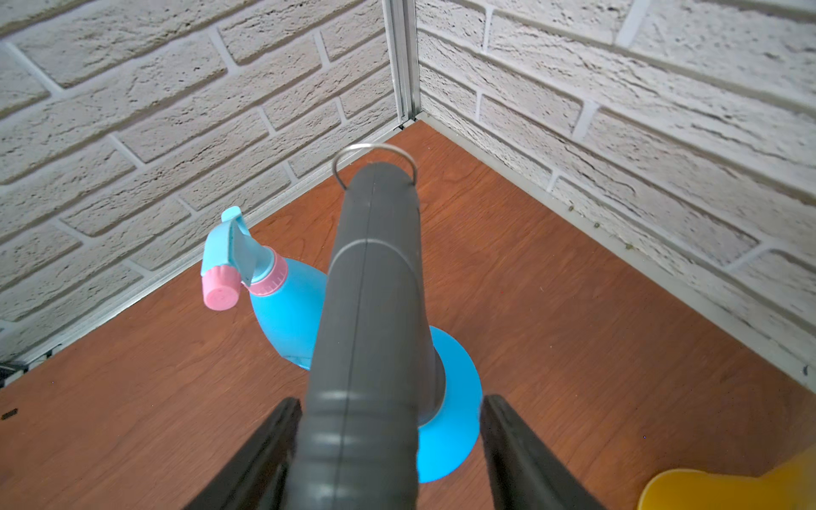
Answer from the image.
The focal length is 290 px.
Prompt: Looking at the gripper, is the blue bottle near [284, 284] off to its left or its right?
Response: left

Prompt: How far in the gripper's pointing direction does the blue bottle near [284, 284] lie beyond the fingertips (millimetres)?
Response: 117

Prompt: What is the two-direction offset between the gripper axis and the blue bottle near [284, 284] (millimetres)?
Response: 82 left / 28 down

